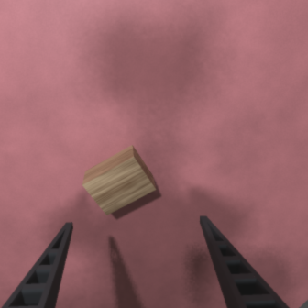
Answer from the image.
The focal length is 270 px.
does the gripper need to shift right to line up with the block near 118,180 no
